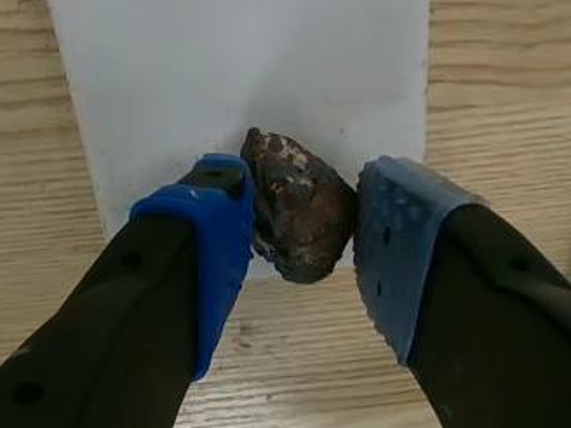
Camera distance of the small rough brown mineral located at [303, 200]? [centimetres] -> The depth is 13.1 centimetres.
open gripper how much for the small rough brown mineral located at [303, 200]? [centimetres] -> 2.0 centimetres, roughly.
